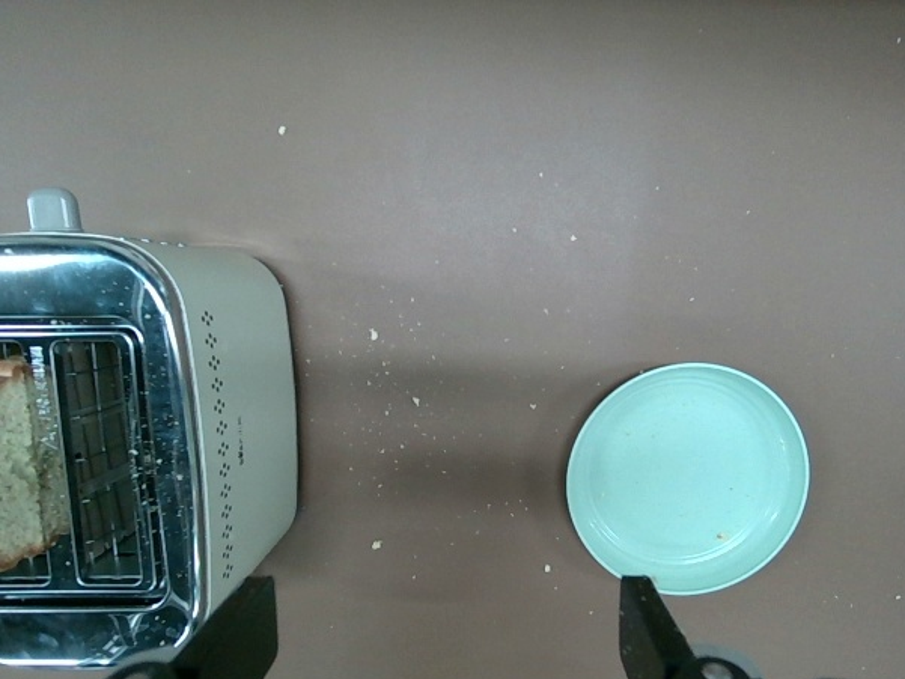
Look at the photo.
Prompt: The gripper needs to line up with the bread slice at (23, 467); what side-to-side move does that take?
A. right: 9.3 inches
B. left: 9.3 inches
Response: B

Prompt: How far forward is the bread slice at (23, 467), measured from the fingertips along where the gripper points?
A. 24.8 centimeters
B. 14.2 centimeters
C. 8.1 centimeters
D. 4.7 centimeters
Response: B

